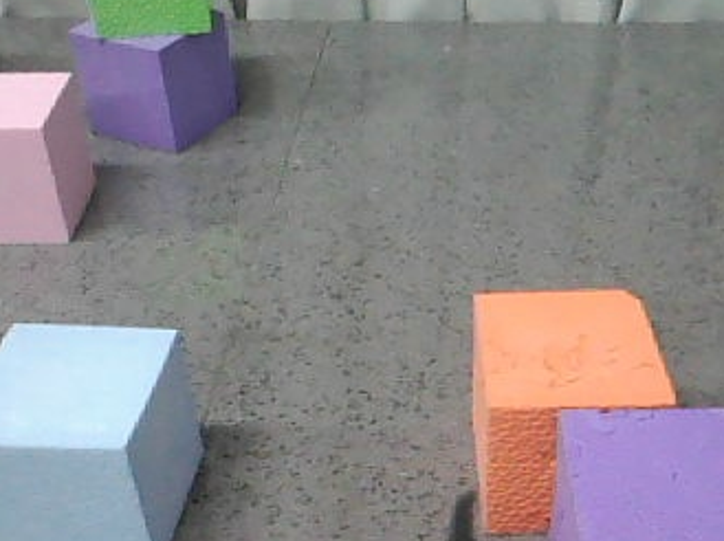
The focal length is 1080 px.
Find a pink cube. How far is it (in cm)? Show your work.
Position in the image: (3, 146)
Opposite edges: (2, 73), (2, 243)
Size in the image = 243 - 73 = 170 px
Actual size ~ 8.2 cm
Distance = focal length * actual size / size in the image = 1080 * 8.2 / 170 = 52.1 cm
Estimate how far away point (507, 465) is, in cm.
35.6
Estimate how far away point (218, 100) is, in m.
0.618
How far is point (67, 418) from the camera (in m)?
0.341
